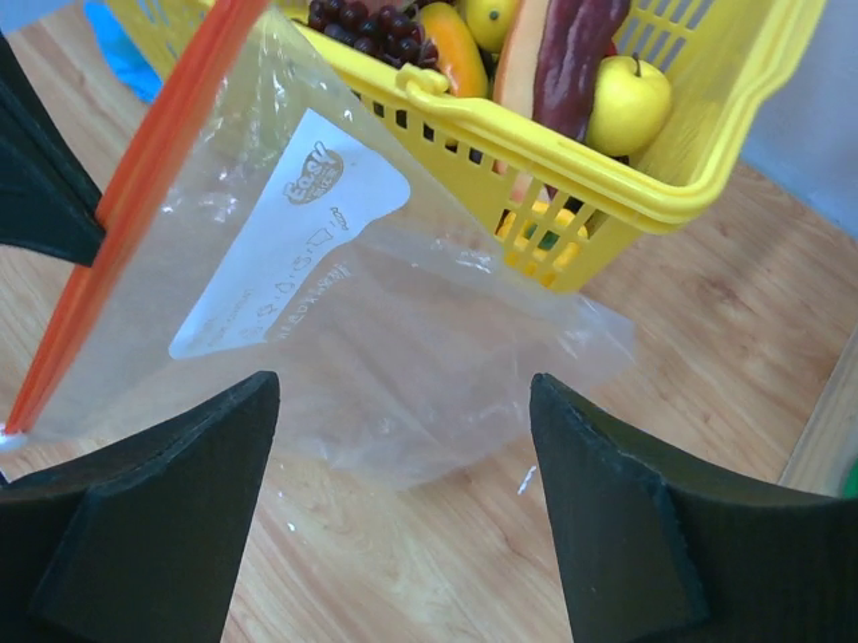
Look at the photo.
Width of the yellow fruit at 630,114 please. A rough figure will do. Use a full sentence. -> From the image, the width of the yellow fruit at 630,114 is estimated at 6 centimeters.
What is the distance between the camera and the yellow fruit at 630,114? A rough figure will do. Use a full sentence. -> In camera coordinates, the yellow fruit at 630,114 has a depth of 43 centimeters.
